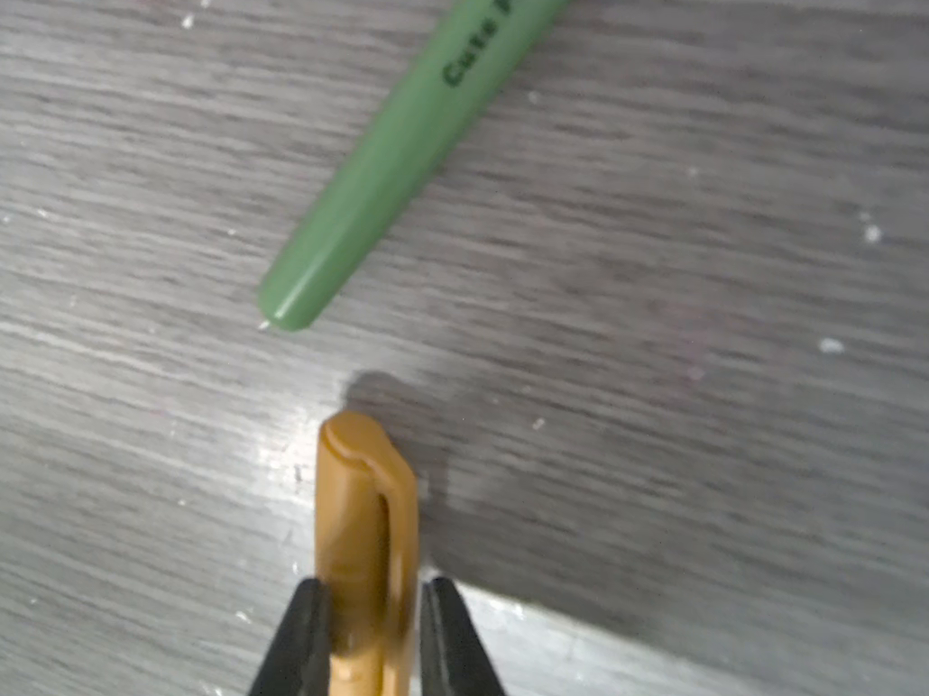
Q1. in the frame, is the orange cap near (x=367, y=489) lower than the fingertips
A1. No.

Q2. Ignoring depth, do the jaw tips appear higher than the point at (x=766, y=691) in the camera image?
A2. Yes.

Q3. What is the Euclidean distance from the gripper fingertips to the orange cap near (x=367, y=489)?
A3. About 19 millimetres.

